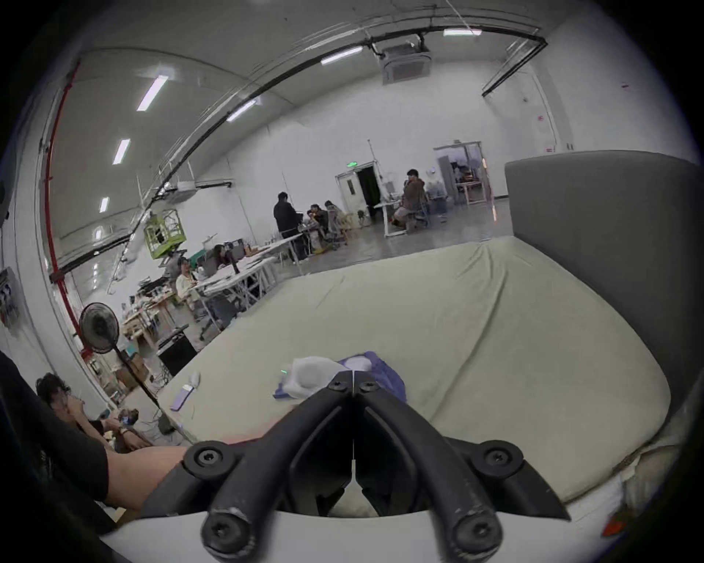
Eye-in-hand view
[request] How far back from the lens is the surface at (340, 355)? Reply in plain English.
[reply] Somewhere near 69 cm.
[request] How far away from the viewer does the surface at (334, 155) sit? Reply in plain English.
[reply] About 641 cm.
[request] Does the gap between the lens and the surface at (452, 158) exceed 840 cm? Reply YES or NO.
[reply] NO
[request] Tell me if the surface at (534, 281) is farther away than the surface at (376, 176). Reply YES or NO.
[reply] NO
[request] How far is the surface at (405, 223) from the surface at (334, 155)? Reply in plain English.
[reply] Around 415 cm, point to point.
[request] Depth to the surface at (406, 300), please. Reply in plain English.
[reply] Close to 89 cm.
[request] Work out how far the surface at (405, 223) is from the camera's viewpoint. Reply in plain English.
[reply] That's 437 cm.
